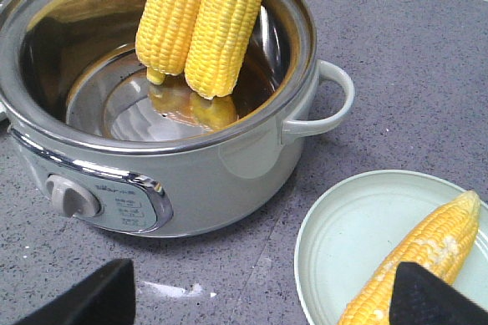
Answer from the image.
Which way, left or right, should the light green plate at column 357, row 221 be dragged across the image to reach the corn?
[1] left [2] right
[1] left
Would a 20 in advance along the gripper axis leave the fingertips short of the level of the corn?
[1] Yes [2] No
[2] No
Would advancing the gripper 6 in along its pointing direction carry the fingertips beyond the point level with the light green plate at column 357, row 221?
[1] Yes [2] No
[2] No
To be placed on the light green plate at column 357, row 221, does the corn have to go down or up in the frame?
[1] up [2] down
[2] down
